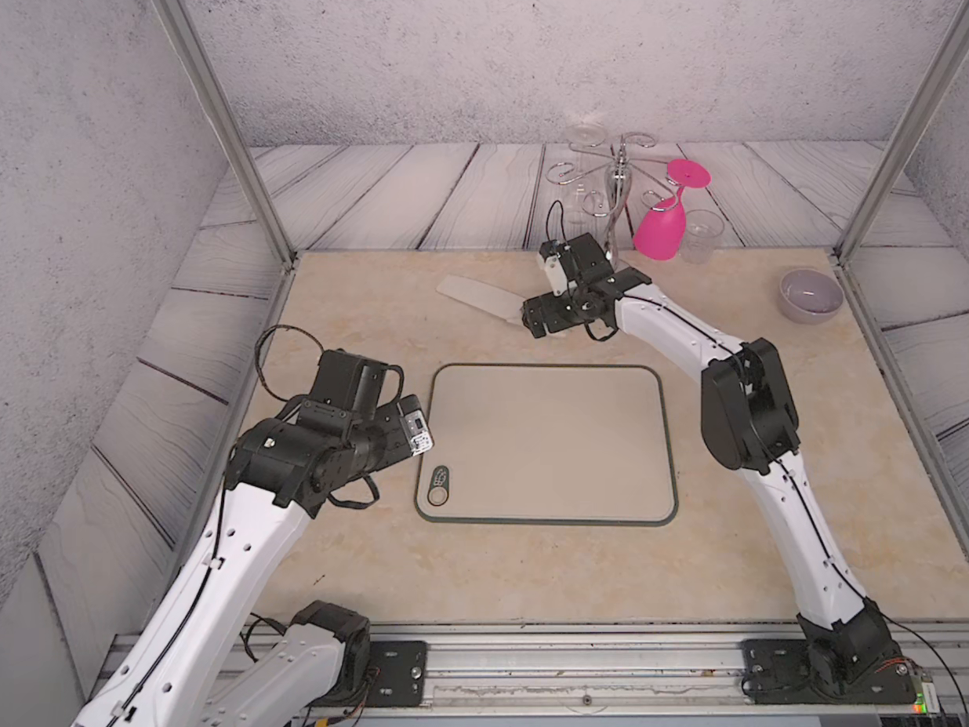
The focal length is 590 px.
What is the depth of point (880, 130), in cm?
105.9
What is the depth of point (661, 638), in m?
0.777
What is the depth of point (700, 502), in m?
0.891
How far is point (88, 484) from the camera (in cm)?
72.4
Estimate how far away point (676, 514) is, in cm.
87.9
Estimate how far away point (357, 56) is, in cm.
95.9
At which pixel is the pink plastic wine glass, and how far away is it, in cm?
(659, 234), 105.0 cm
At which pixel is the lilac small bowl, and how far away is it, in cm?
(807, 296), 111.5 cm
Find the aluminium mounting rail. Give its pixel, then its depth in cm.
(653, 668), 75.6 cm
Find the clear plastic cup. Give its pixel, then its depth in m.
(703, 227), 1.221 m
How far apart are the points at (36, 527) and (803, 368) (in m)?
1.110
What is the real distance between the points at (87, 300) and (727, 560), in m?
0.908
